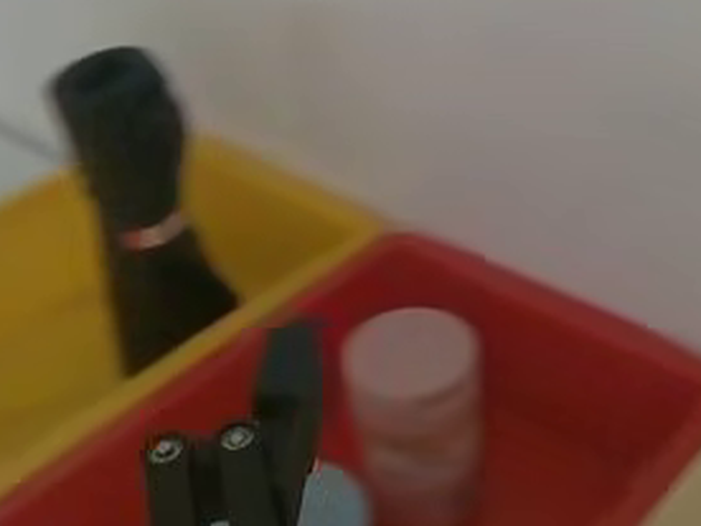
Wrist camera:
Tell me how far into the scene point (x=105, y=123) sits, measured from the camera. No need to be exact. 406 mm.
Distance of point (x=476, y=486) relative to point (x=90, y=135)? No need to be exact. 206 mm.
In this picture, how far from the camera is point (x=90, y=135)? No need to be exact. 409 mm.
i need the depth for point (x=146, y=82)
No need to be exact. 412 mm.
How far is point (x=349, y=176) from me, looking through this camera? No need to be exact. 491 mm.
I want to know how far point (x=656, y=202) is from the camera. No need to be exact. 369 mm.
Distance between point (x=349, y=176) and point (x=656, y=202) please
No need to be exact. 170 mm.
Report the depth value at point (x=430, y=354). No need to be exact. 375 mm.
